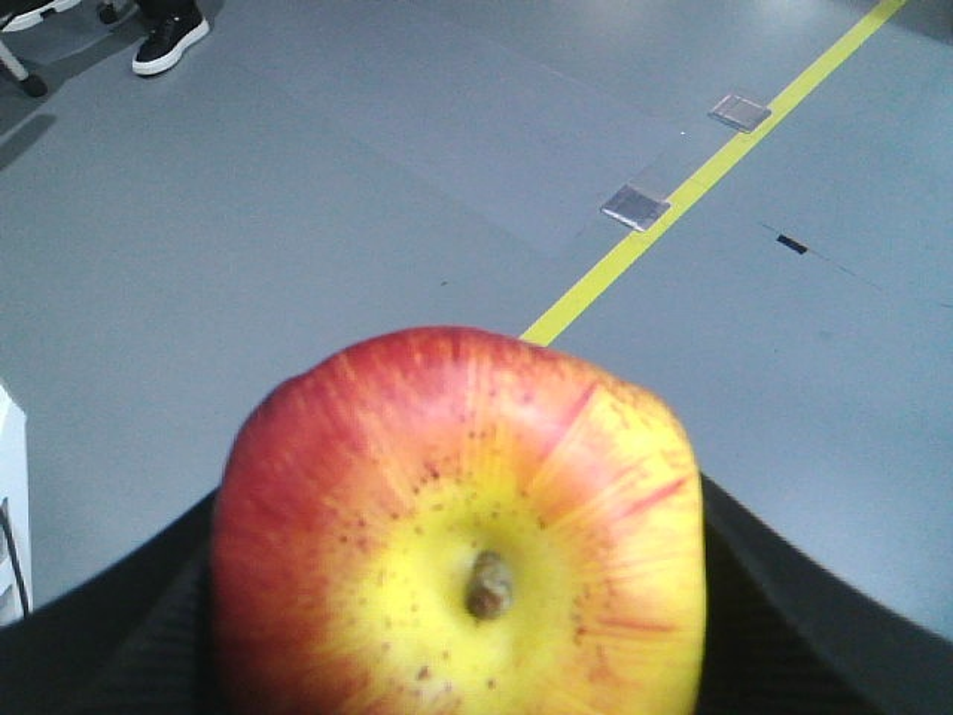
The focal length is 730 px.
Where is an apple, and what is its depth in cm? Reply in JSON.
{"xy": [457, 522], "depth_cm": 9.1}
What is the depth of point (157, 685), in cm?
7.4
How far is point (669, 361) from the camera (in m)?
1.436
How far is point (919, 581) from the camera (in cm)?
116.6
